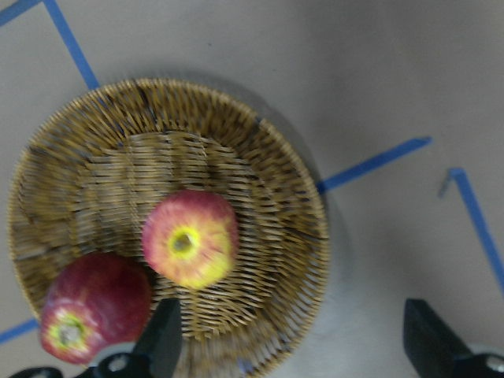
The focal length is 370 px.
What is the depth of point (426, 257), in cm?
31.9
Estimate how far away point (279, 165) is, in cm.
29.1
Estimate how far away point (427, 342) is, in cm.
11.7
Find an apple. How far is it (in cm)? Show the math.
Location: (190, 231)
Edge pixels: (142, 235), (238, 243)
Size in pixels = √((238 − 142)² + (243 − 235)²) = 96 px
True size ≈ 7.0 cm
Depth = focal length × true size ÷ size in pixels = 370 × 7.0 ÷ 96 = 27.0 cm
